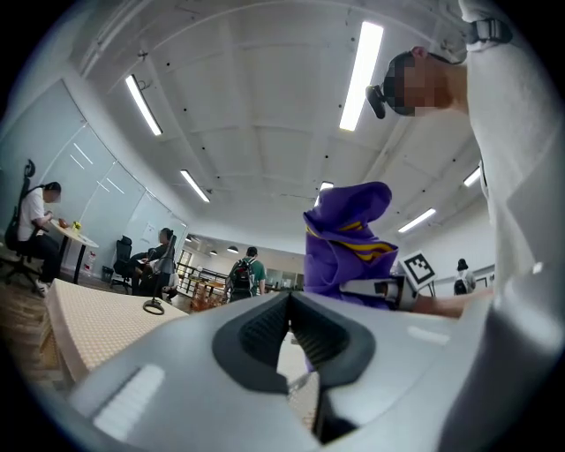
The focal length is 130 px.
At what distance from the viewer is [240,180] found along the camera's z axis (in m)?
3.759

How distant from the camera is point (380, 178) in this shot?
2.389 metres

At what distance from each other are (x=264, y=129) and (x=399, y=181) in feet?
10.498

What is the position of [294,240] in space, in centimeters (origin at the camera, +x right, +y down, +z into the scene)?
(29.7, 47.9, 417.2)

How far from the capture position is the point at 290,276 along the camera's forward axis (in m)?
5.091

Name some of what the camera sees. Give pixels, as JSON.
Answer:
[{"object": "garment", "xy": [349, 238]}]

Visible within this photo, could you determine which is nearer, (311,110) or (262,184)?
(311,110)

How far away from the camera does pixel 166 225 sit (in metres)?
3.160

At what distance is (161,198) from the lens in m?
2.884

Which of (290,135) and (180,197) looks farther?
(180,197)

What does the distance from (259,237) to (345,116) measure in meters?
3.720

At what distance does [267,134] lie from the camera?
2.428 metres

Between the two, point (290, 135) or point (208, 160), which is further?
point (208, 160)

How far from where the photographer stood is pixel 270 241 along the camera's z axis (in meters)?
4.144

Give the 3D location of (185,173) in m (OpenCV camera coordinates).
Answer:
(-2.172, -1.142, 2.417)

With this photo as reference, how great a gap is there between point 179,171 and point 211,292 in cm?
362.3

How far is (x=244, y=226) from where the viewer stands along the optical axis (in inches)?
170.07

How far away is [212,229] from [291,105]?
13.750ft
